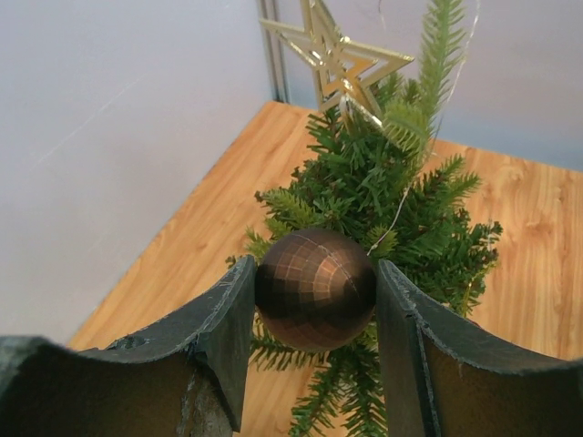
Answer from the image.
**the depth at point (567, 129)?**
~0.681 m.

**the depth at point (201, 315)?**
~0.093 m.

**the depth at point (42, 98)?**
~0.460 m.

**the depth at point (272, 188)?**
~0.732 m.

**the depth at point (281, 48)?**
~0.836 m.

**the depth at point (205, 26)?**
~0.660 m.

